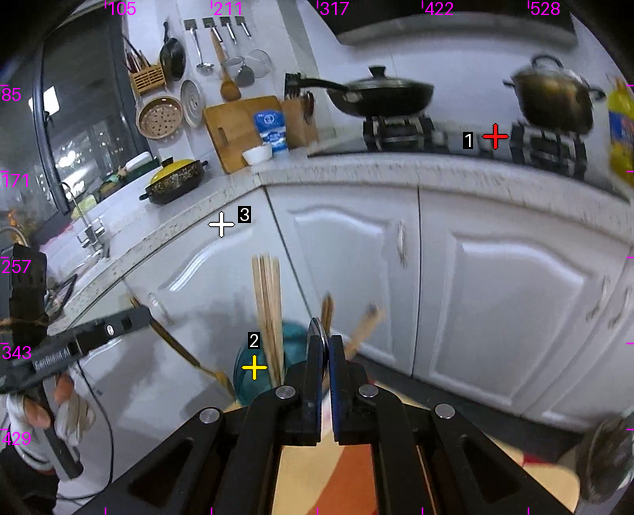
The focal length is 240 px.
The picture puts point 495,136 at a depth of 51 centimeters.
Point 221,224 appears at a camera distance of 60 centimeters.
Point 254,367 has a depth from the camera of 30 centimeters.
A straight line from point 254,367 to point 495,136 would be 87 centimeters long.
